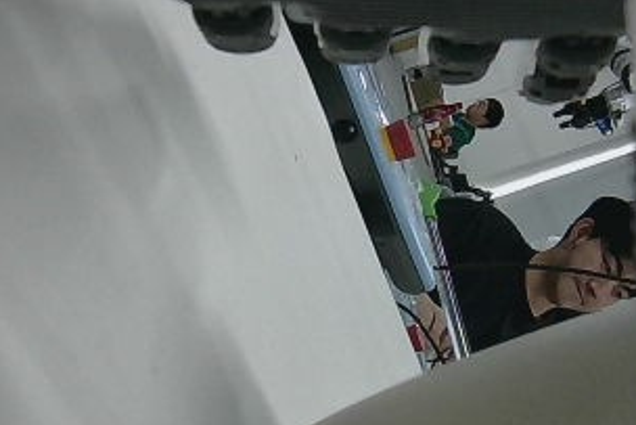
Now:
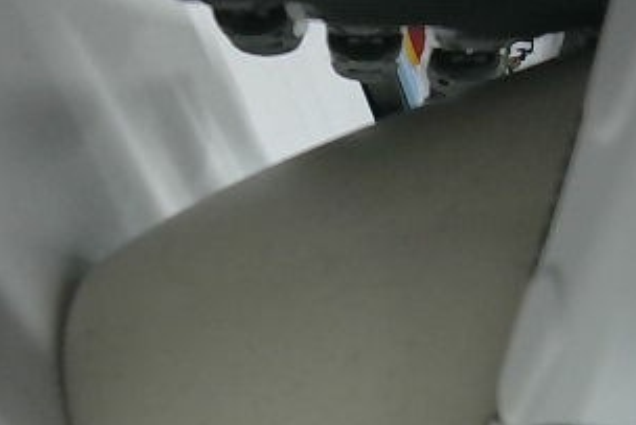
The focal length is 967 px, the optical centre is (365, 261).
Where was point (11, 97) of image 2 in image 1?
[196, 353]
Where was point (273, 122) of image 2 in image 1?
[310, 272]
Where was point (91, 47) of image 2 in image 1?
[220, 280]
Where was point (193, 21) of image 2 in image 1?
[261, 214]
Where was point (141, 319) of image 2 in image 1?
out of view
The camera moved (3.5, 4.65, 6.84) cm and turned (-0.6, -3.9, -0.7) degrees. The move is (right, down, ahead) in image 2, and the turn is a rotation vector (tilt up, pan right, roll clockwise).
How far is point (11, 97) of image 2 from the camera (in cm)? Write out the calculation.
In image 1: (196, 353)
Lens distortion: small
Without the rotation = (196, 353) rotated by (0.6, 3.9, 0.7) degrees = (262, 340)
Disparity in x = 262 - 11 = 251 px
Pixels from centre = 262 - 365 = -103 px
Depth = (focal length × move right - pixels from centre × move ahead) / disparity = (967 × 3.5 - (-103) × 6.84) / 251 = (3384.5 - (-704.52)) / 251 = 4089.02 / 251 = 16.3 cm
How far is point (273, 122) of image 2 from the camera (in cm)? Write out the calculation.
In image 1: (310, 272)
Lens distortion: small
Without the rotation = (310, 272) rotated by (0.6, 3.9, 0.7) degrees = (376, 262)
Disparity in y = 262 - 122 = 140 px
Pixels from centre = 262 - 261 = 1 px
Depth = (focal length × move down - pixels from centre × move ahead) / disparity = (967 × 4.65 - 1 × 6.84) / 140 = (4496.55 - 6.84) / 140 = 4489.71 / 140 = 32.1 cm
